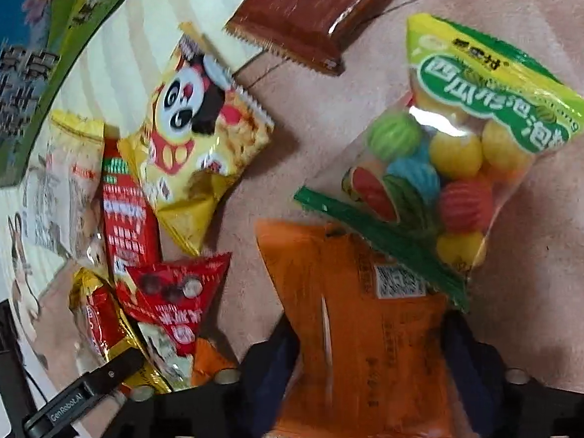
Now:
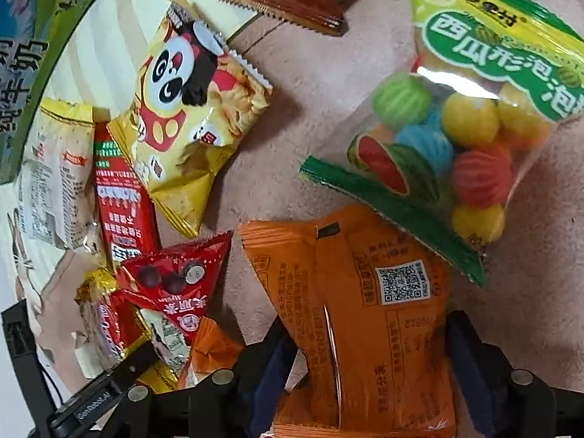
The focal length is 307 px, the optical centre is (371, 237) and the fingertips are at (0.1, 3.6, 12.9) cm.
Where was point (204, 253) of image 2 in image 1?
[204, 270]
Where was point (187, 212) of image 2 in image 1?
[191, 233]
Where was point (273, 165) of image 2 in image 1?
[272, 193]
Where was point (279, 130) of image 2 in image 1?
[279, 161]
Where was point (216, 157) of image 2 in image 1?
[220, 183]
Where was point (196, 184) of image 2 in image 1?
[200, 207]
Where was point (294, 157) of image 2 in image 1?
[292, 186]
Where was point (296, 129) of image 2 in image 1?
[295, 161]
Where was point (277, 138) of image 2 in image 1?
[277, 168]
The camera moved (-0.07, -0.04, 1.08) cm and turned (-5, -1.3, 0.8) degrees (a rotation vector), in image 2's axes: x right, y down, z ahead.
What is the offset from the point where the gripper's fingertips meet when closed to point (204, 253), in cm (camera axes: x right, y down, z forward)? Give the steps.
Same point in image 1: (204, 270)
Lens distortion: large, but it has little effect on this depth
Corrected for the turn = (204, 270) rotated by (5, 1.3, -0.8) degrees = (214, 245)
Shift in x = 214 - 204 = 10 px
Pixels from centre = 214 - 371 = -157 px
Depth = (focal length * move right - pixels from centre * move ahead) / shift = (307 * (-0.07) - (-157) * 1.08) / 10 = (-21.49 - (-169.56)) / 10 = 148.07 / 10 = 14.8 cm
Right of the camera ≈ -9.0 cm
Down from the camera ≈ 0.9 cm
From the fingertips = (right, down, depth) - fingertips = (-9.0, 0.9, 14.8) - (0.1, 3.6, 12.9) = (-9.1, -2.7, 1.9) cm
Would closing now pinch that exact spot? no
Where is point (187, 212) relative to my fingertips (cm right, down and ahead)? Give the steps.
Same point in image 1: (191, 233)
Lens distortion: large, but it has little effect on this depth
Corrected for the turn = (191, 233) rotated by (5, 1.3, -0.8) degrees = (199, 209)
Shift in x = 199 - 187 = 12 px
Pixels from centre = 199 - 371 = -172 px
Depth = (focal length * move right - pixels from centre * move ahead) / shift = (307 * (-0.07) - (-172) * 1.08) / 12 = (-21.49 - (-185.76)) / 12 = 164.27 / 12 = 13.7 cm
Right of the camera ≈ -9.4 cm
Down from the camera ≈ -1.2 cm
From the fingertips = (right, down, depth) - fingertips = (-9.4, -1.2, 13.7) - (0.1, 3.6, 12.9) = (-9.5, -4.8, 0.8) cm
Would closing now pinch that exact spot? no
